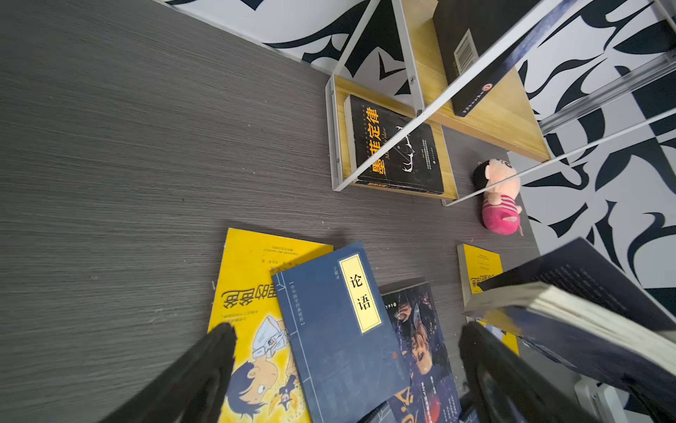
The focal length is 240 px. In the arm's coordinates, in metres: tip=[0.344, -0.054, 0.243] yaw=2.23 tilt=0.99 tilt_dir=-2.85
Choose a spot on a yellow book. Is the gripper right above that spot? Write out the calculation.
Yellow book: pixel (264, 395)
Going straight down, the gripper lands at: (252, 327)
Error right in the picture ≈ 0.021 m
Error up in the picture ≈ -0.062 m
Picture right, in the arm's axes = (cos(yaw), sin(yaw)) = (cos(2.23), sin(2.23)) = (-0.612, 0.790)
Picture up, in the arm's axes = (-sin(yaw), cos(yaw)) = (-0.790, -0.612)
Move = error right × picture right + error up × picture up = 0.021 × (-0.612, 0.790) + (-0.062) × (-0.790, -0.612) = (0.036, 0.055) m
Goal = tip + move = (0.344, -0.054) + (0.036, 0.055) = (0.380, 0.001) m
Length of the move = √(0.036² + 0.055²) = 0.066 m
Lined up (within 0.02 m)? 0.066 ≥ 0.02, so no
